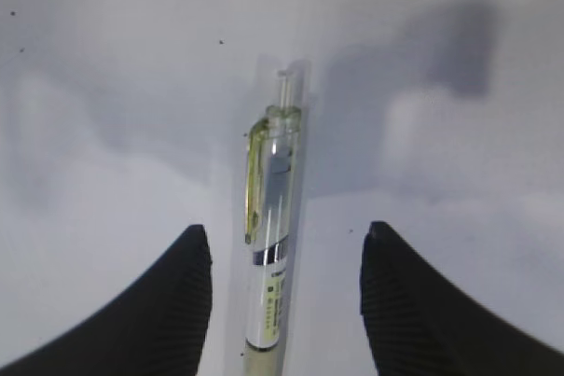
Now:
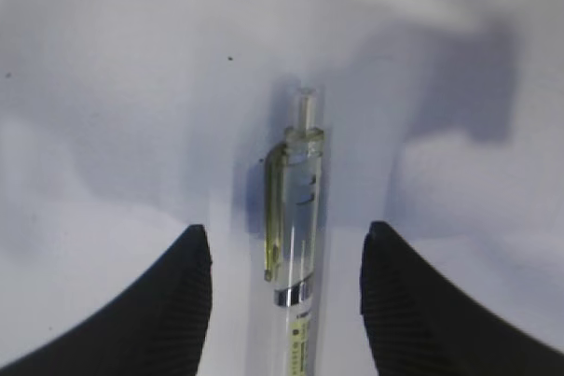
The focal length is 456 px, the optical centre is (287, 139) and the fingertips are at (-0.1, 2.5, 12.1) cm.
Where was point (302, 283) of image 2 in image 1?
[278, 244]
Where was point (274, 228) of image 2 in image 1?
[255, 195]
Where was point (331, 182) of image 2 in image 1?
[308, 152]
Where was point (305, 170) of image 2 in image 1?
[283, 143]
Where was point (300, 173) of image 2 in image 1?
[279, 145]
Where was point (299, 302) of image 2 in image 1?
[275, 262]
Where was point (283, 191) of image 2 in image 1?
[263, 161]
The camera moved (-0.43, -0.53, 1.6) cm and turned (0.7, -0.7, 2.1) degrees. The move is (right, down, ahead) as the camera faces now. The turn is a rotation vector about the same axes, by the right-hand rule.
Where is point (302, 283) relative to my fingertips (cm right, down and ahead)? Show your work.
Match in image 1: (278, 244)
Lens distortion: small
Without the rotation = (278, 244) rotated by (-0.7, 0.7, -2.1) degrees = (288, 250)
Disparity in y = 250 - 283 = -33 px
Pixels from centre = 250 - 139 = 111 px
Depth = (focal length * move down - pixels from centre * move ahead) / disparity = (456 * (-0.53) - 111 * 1.6) / (-33) = (-241.68 - 177.6) / (-33) = -419.28 / (-33) = 12.7 cm
Right of the camera = (x - centre x) * depth / focal length = (302 - 287) * 12.7 / 456 = 0.4 cm
Down from the camera = (y - centre y) * depth / focal length = (283 - 139) * 12.7 / 456 = 4.0 cm
Offset = (right, down, depth) - fingertips = (0.4, 4.0, 12.7) - (-0.1, 2.5, 12.1) = (0.5, 1.5, 0.6) cm
Between the fingers? maybe
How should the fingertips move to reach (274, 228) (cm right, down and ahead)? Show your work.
Match in image 1: (255, 195)
Lens distortion: small
Without the rotation = (255, 195) rotated by (-0.7, 0.7, -2.1) degrees = (263, 202)
Disparity in y = 202 - 228 = -26 px
Pixels from centre = 202 - 139 = 63 px
Depth = (focal length * move down - pixels from centre * move ahead) / disparity = (456 * (-0.53) - 63 * 1.6) / (-26) = (-241.68 - 100.8) / (-26) = -342.48 / (-26) = 13.2 cm
Right of the camera = (x - centre x) * depth / focal length = (274 - 287) * 13.2 / 456 = -0.4 cm
Down from the camera = (y - centre y) * depth / focal length = (228 - 139) * 13.2 / 456 = 2.6 cm
Offset = (right, down, depth) - fingertips = (-0.4, 2.6, 13.2) - (-0.1, 2.5, 12.1) = (-0.3, 0.1, 1.1) cm
Between the fingers? maybe
